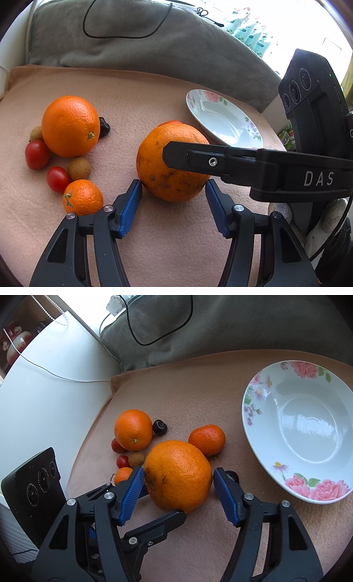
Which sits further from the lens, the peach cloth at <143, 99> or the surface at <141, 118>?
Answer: peach cloth at <143, 99>
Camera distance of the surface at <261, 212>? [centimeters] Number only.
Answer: 15.8
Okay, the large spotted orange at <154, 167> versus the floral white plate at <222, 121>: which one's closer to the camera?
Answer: large spotted orange
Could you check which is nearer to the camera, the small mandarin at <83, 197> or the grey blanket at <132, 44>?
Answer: small mandarin
